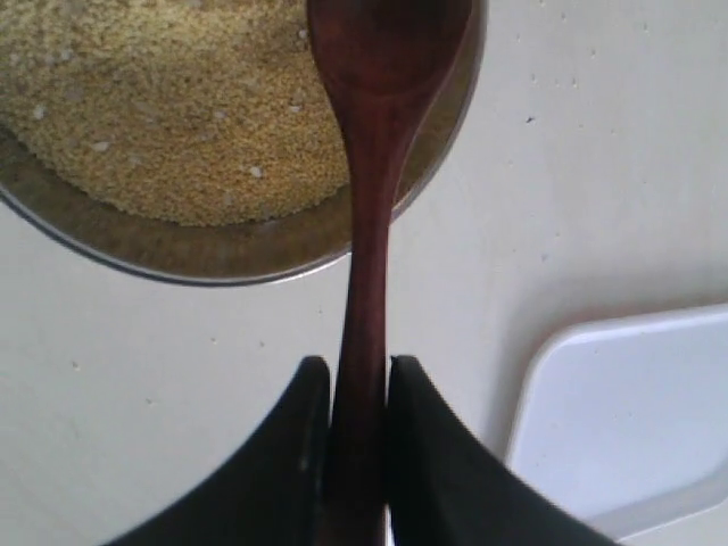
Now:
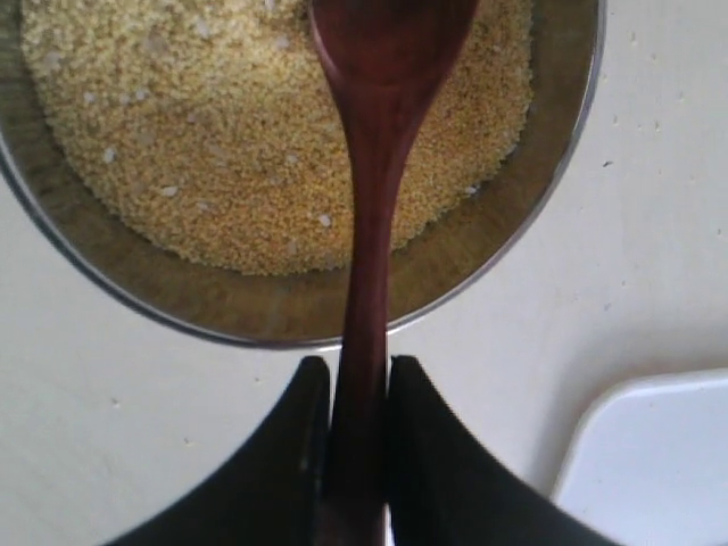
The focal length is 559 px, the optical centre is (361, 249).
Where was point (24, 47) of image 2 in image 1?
out of view
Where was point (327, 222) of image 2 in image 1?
[258, 173]
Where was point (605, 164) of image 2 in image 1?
[528, 120]
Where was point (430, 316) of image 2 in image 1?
hidden
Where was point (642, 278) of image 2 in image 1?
[574, 227]
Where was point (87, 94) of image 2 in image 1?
[13, 55]
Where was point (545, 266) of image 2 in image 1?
[481, 220]
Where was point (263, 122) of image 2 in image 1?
[187, 79]
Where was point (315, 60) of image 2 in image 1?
[229, 18]
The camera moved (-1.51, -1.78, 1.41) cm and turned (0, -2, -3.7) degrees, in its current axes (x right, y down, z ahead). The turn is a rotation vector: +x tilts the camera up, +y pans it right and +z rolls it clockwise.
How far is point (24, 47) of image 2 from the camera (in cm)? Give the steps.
Same point in image 1: out of view, so can't triangulate
Estimated depth ≈ 11.7 cm
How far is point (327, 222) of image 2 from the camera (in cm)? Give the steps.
Same point in image 1: (258, 173)
Lens distortion: small
With the camera's turn undone = (258, 173) rotated by (0, 2, 3.7) degrees = (283, 168)
Disparity in y = 168 − 222 = -54 px
Pixels from centre = 168 − 249 = -81 px
Depth = (focal length × move down − pixels from centre × move ahead) ÷ disparity = (559 × (-1.78) − (-81) × 1.41) ÷ (-54) = (-995.02 − (-114.21)) ÷ (-54) = -880.81 ÷ (-54) = 16.3 cm
